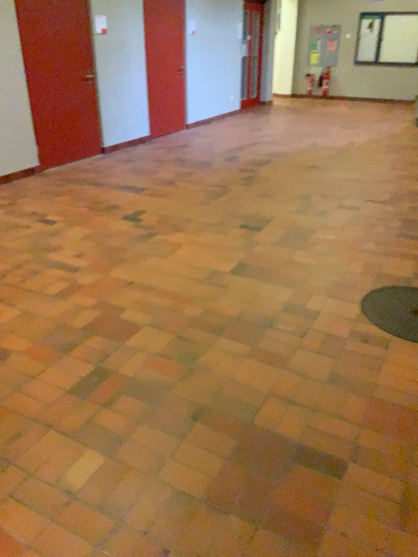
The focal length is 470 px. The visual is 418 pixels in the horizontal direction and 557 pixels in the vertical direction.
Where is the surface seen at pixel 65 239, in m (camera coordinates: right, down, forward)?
(-1.14, -0.26, 3.73)

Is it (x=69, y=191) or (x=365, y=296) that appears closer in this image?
(x=365, y=296)

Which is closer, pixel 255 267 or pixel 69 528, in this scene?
pixel 69 528

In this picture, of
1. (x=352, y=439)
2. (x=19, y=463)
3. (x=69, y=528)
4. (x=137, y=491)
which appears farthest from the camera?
(x=352, y=439)

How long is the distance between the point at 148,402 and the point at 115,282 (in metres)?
1.18

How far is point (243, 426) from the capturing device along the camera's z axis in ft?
6.30

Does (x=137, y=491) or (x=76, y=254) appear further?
(x=76, y=254)

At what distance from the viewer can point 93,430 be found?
1893 millimetres

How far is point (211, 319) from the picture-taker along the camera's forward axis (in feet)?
8.75

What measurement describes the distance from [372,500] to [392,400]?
0.57 metres

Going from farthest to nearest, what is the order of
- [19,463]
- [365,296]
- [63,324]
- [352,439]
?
[365,296] > [63,324] > [352,439] > [19,463]

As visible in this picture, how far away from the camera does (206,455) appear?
5.87ft

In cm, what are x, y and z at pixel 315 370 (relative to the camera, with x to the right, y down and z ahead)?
(52, 47, 226)

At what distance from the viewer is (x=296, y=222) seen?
4.11m

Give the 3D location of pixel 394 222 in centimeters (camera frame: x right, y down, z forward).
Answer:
(164, -45, 413)

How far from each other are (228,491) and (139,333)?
1099 millimetres

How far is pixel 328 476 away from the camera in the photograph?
170cm

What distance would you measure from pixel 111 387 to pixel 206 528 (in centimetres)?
82

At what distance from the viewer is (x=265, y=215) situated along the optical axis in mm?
4262

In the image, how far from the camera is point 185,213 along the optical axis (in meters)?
4.31

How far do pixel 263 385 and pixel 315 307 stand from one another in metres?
0.82

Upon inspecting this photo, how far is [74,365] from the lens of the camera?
2277 mm

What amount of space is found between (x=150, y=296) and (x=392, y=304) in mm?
1482
